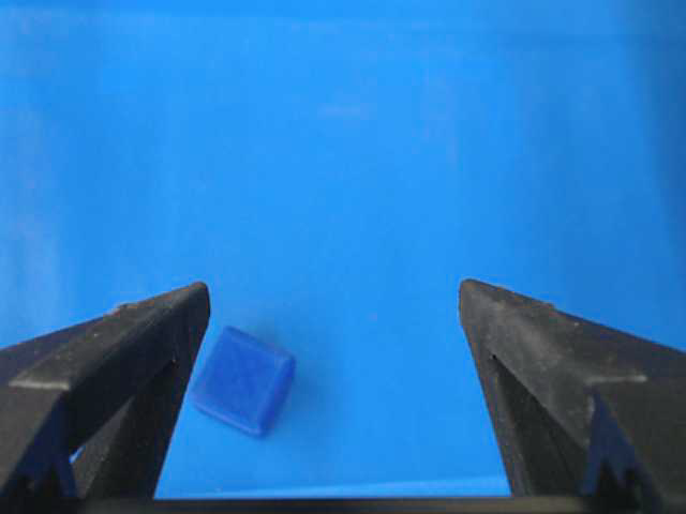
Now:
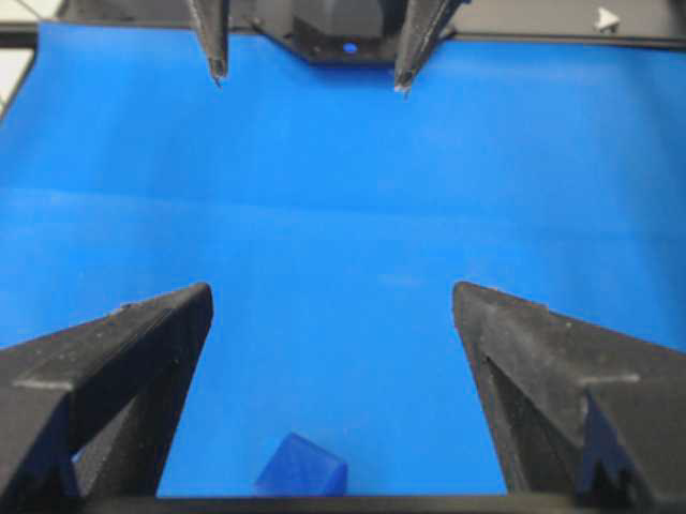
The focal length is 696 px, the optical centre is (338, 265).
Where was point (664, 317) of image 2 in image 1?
[676, 151]
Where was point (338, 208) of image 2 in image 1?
[291, 16]
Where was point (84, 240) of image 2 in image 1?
out of view
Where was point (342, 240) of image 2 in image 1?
[299, 62]
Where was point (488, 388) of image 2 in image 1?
on the gripper
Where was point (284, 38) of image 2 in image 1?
out of view
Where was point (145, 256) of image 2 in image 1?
[52, 94]
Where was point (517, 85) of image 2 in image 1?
out of view
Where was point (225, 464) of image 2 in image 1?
hidden
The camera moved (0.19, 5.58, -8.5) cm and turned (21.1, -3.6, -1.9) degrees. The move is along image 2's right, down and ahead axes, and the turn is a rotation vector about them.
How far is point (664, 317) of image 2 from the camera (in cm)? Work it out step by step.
In image 1: (676, 151)
Lens distortion: small
Without the rotation = (676, 151) rotated by (-21.1, 3.6, 1.9) degrees = (736, 424)
Disparity in y = 424 - 317 = 107 px
Pixels from centre = 424 - 265 = 159 px
Depth = (focal length * move down - pixels from centre * move ahead) / disparity = (696 * 5.58 - 159 * (-8.5)) / 107 = (3883.68 - (-1351.5)) / 107 = 5235.18 / 107 = 48.9 cm
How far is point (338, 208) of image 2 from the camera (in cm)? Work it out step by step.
In image 1: (291, 16)
Lens distortion: small
Without the rotation = (291, 16) rotated by (-21.1, 3.6, 1.9) degrees = (340, 282)
Disparity in y = 282 - 208 = 74 px
Pixels from centre = 282 - 265 = 17 px
Depth = (focal length * move down - pixels from centre * move ahead) / disparity = (696 * 5.58 - 17 * (-8.5)) / 74 = (3883.68 - (-144.5)) / 74 = 4028.18 / 74 = 54.4 cm
